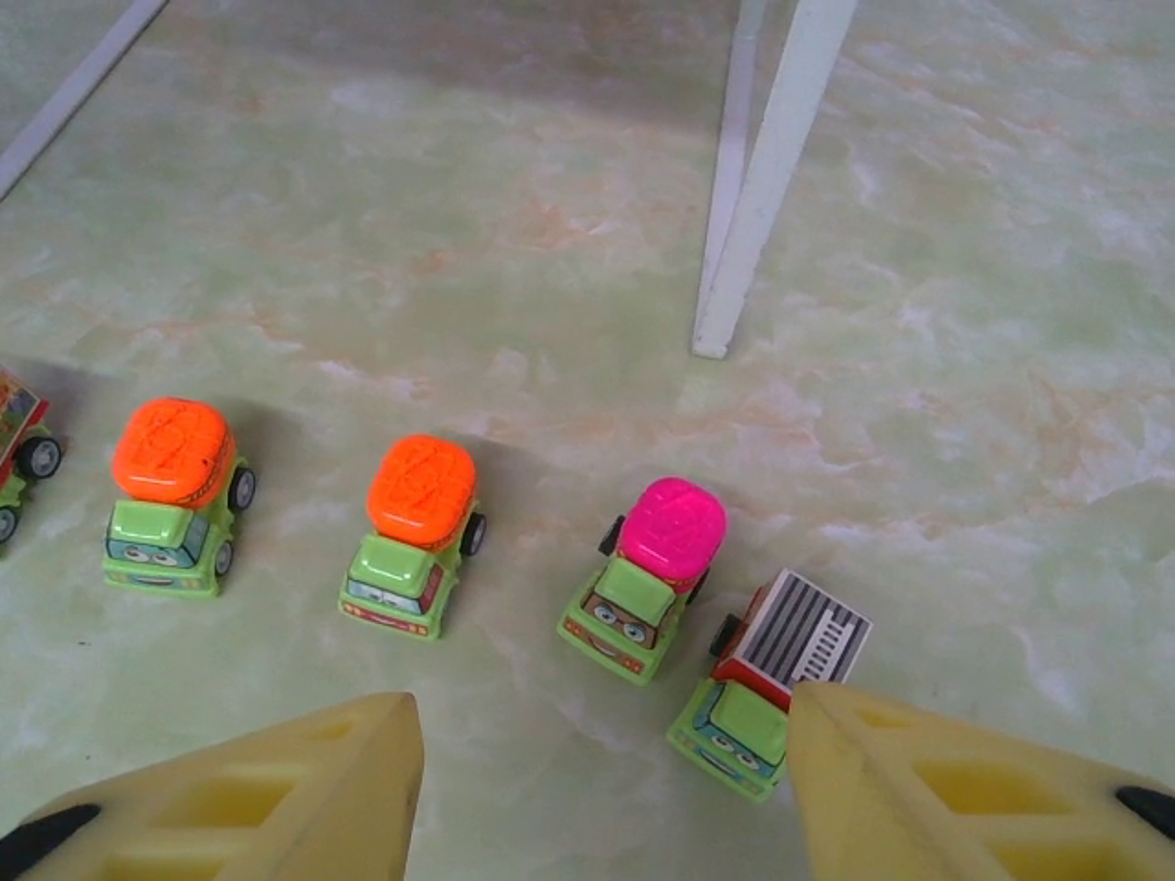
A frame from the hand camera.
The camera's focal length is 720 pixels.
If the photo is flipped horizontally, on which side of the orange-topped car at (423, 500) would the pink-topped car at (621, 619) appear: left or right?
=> left
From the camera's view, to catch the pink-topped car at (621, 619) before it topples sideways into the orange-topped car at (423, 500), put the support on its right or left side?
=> left
